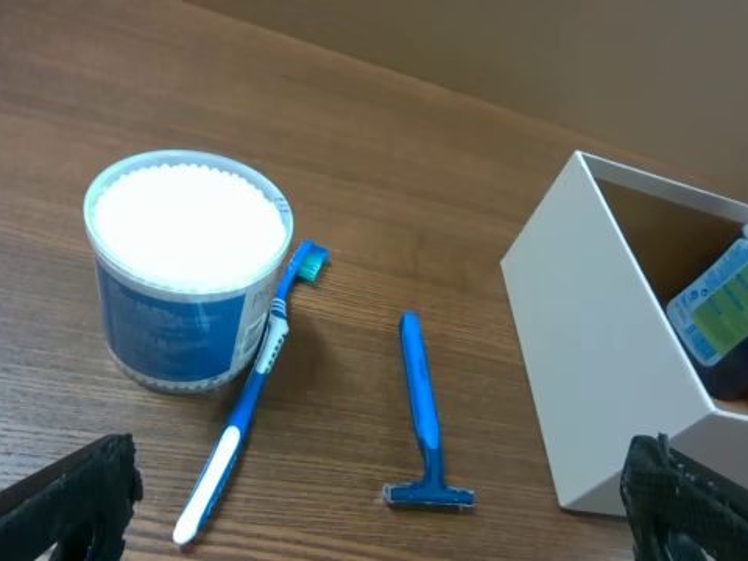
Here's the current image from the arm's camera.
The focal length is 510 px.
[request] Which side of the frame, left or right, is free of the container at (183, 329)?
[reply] Right
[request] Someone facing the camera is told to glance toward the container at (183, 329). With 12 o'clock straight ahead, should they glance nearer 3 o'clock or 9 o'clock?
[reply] 3 o'clock
